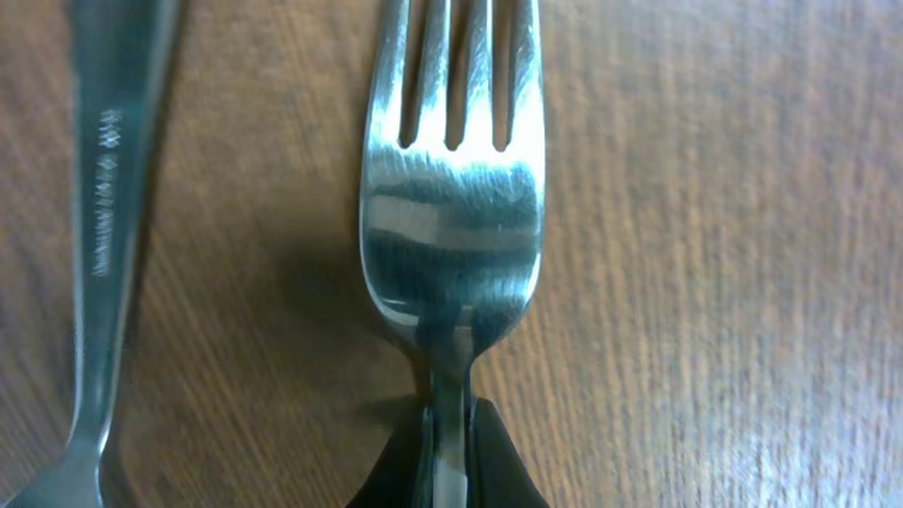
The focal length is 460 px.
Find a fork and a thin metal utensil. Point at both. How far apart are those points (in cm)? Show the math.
Fork: pixel (453, 202), depth ≈ 7.6 cm
Thin metal utensil: pixel (123, 28), depth ≈ 7.6 cm
Gap in the image plane ≈ 6.3 cm
Depth gap = 7.6 - 7.6 = 0.0 cm
Distance = √(gap in the image plane² + depth gap²) = √(6.3² + 0.0²) = 6.3 cm
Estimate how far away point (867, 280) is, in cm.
8.1
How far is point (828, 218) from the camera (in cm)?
7.9
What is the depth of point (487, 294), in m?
0.080
